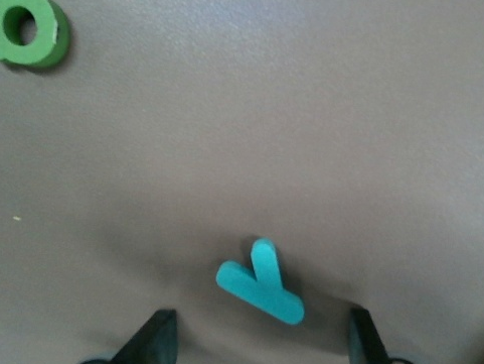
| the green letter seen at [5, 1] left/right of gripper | Left. |
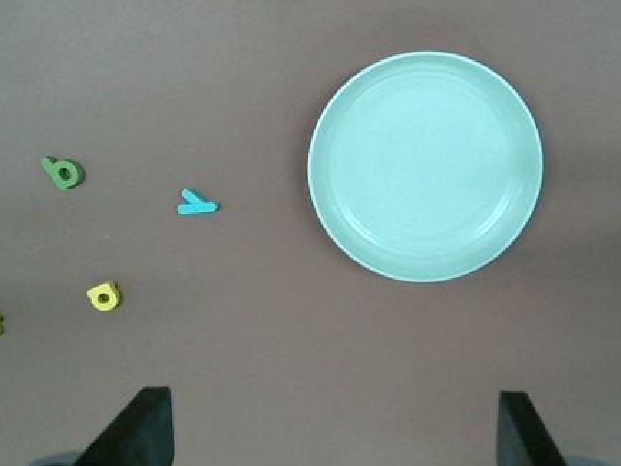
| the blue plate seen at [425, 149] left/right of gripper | Right. |
